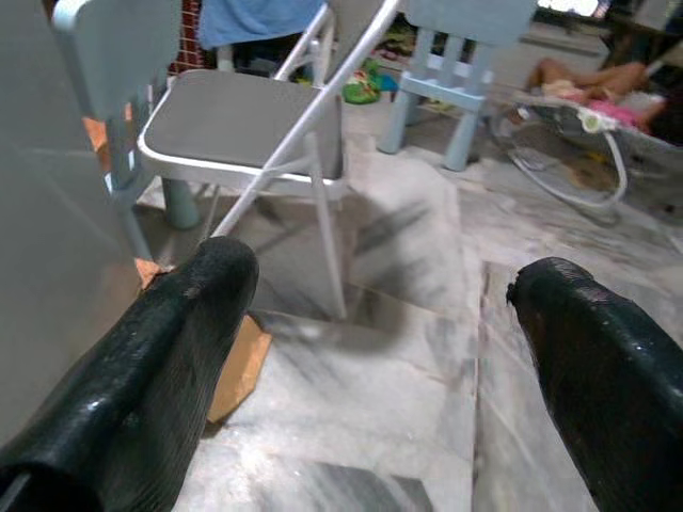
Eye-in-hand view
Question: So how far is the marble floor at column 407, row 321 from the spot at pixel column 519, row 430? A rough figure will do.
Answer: 0.33 m

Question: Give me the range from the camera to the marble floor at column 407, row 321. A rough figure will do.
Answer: 1.05 m

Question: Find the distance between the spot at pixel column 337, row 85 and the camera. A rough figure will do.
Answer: 0.62 m

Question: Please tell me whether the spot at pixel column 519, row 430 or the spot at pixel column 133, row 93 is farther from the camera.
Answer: The spot at pixel column 519, row 430

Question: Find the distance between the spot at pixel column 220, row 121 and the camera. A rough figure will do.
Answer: 0.82 m

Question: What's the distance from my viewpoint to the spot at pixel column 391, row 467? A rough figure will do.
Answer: 0.82 m

